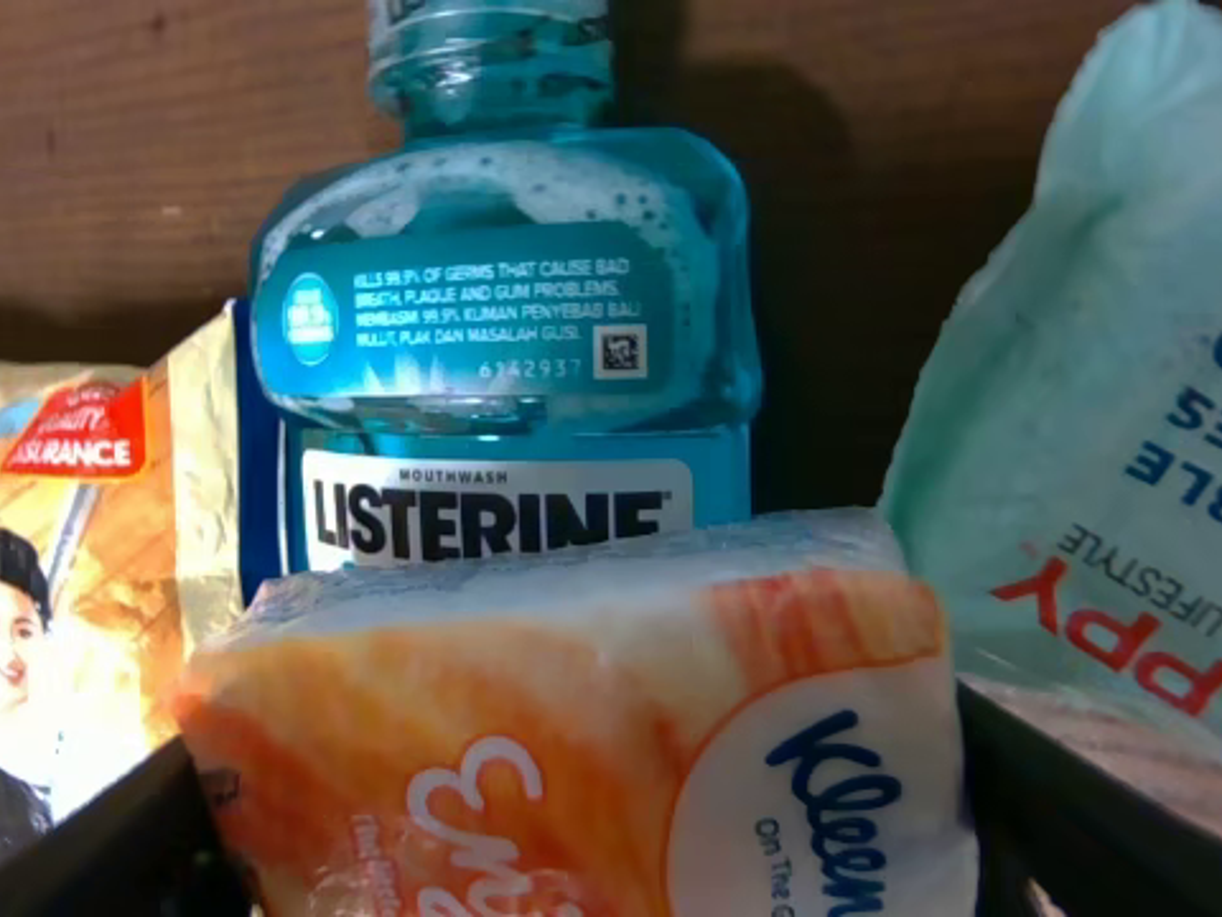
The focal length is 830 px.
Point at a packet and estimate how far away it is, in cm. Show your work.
Position in the image: (627, 727)
Edges: (179, 714), (953, 714)
Apparent size = 953 - 179 = 774 px
Real size ~ 6.3 cm
Depth = focal length * real size / apparent size = 830 * 6.3 / 774 = 6.8 cm
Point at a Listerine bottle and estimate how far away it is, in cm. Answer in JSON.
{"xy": [507, 365], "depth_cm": 9.4}
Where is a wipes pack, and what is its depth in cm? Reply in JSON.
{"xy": [1136, 485], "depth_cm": 7.5}
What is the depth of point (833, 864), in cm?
6.6
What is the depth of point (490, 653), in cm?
6.5
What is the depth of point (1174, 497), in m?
0.074
